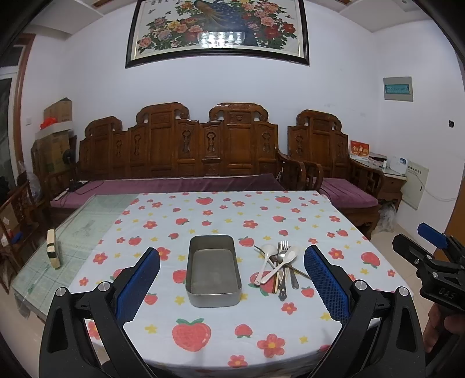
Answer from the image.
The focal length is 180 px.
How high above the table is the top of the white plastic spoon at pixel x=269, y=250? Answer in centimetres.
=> approximately 2.2 centimetres
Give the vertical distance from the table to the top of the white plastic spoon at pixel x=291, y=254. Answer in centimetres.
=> approximately 3.0 centimetres
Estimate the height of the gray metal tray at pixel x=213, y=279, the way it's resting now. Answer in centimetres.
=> approximately 5.5 centimetres
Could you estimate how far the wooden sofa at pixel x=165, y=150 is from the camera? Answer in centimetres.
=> approximately 148.2 centimetres
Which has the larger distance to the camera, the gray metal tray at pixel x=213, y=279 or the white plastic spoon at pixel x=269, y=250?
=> the white plastic spoon
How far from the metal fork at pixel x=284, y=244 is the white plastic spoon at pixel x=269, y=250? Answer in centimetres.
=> approximately 7.9 centimetres
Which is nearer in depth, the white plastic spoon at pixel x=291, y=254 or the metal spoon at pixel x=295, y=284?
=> the metal spoon
